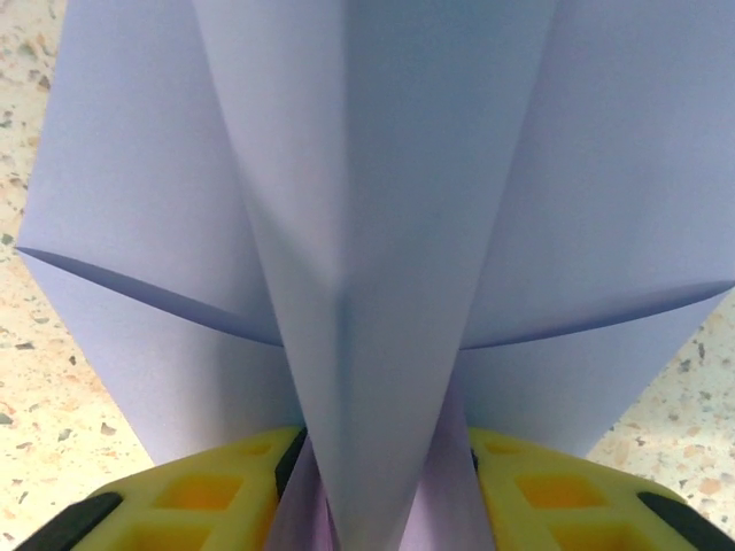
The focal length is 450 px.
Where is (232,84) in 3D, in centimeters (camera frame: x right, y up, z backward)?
(-2.2, 3.1, -7.2)

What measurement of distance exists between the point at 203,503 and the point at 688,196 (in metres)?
0.10

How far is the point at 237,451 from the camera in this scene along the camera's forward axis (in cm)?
7.6

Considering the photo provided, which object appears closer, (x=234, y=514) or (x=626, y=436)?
(x=234, y=514)

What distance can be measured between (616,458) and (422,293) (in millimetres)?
59

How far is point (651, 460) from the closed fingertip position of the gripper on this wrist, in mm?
58

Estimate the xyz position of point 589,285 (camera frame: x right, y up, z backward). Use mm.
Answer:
(41, -1, -83)

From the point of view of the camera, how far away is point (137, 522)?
0.06 metres

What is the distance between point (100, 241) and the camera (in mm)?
81

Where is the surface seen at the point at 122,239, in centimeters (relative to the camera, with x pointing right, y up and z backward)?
(-4.5, 0.7, -8.1)

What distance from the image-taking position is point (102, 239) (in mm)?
81

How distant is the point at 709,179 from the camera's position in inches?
3.08

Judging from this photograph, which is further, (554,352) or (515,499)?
(554,352)

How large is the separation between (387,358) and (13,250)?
72mm

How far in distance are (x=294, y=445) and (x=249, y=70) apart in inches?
2.49

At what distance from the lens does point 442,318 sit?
7.6 cm

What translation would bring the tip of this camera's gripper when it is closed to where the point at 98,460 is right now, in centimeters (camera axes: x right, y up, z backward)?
(-5.8, -0.3, 0.0)

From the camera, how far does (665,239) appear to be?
0.08m

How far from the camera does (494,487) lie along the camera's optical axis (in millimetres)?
64

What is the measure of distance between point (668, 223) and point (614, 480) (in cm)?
4.6

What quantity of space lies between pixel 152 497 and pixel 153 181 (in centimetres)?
5.1

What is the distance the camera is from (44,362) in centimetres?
8.8

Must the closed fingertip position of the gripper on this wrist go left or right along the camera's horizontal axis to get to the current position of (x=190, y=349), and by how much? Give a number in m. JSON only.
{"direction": "left", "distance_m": 0.036}
